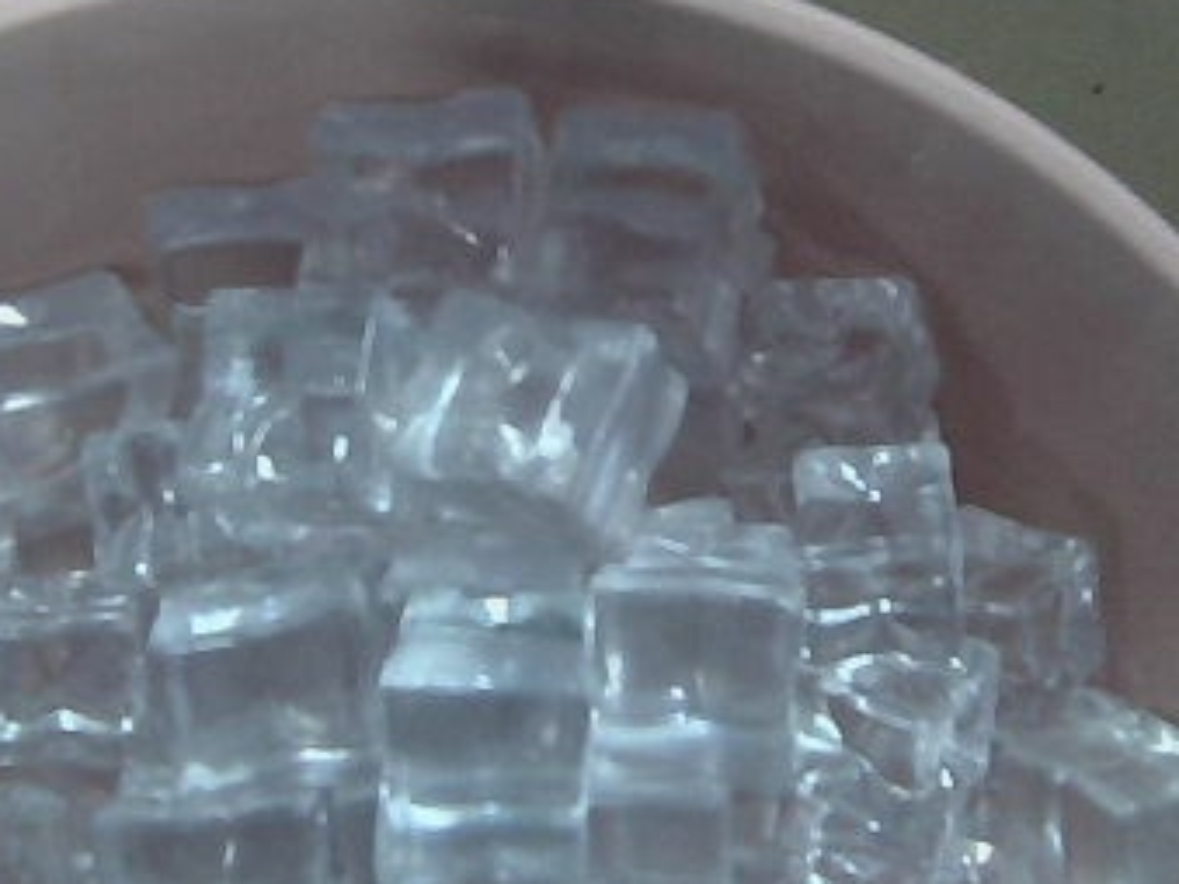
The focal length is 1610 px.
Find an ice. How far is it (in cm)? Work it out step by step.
Pixel: (57, 363)
Edge pixels: (26, 294), (97, 430)
Apparent span = √((97 − 26)² + (430 − 294)²) = 153 px
Actual span ≈ 1.9 cm
Distance from the camera = focal length × actual span / apparent span = 1610 × 1.9 / 153 = 20.0 cm
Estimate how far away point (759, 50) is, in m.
0.14
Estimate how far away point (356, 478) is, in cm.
17.2
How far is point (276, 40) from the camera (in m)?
0.15
